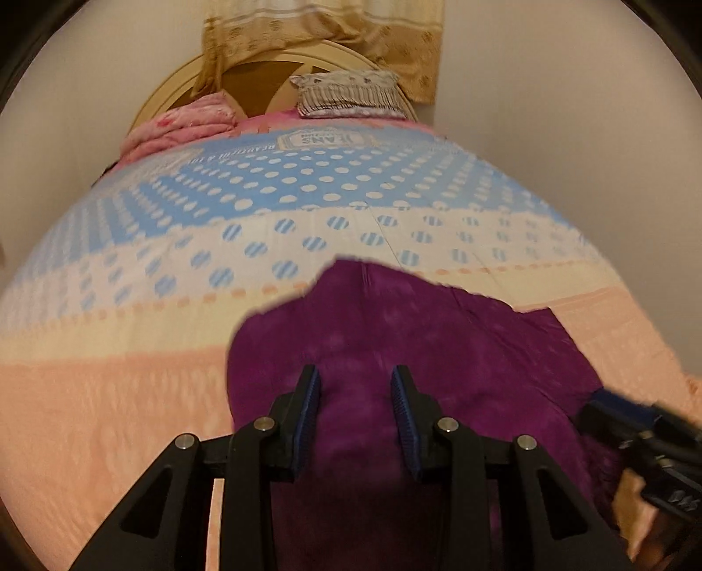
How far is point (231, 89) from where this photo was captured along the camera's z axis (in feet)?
3.43

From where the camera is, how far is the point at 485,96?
1326 millimetres

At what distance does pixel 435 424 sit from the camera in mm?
73

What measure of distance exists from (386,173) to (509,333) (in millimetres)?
456

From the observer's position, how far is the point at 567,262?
345 mm

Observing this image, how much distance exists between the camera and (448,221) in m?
0.39

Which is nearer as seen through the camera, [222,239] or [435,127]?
[222,239]

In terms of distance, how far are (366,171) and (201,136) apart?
881 mm

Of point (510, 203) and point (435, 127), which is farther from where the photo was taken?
point (435, 127)

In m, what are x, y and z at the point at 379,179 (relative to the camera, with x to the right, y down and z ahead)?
(0.053, -0.244, 0.495)

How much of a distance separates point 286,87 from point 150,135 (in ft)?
2.63

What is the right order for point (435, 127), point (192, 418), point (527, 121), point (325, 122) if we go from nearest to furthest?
point (192, 418) < point (325, 122) < point (527, 121) < point (435, 127)

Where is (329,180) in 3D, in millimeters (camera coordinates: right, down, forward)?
(-44, -232, 476)

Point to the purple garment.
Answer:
(395, 334)

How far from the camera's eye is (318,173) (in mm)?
502

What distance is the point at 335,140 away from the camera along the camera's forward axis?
730 mm

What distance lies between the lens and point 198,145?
2.560 feet

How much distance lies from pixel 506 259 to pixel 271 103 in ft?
5.06
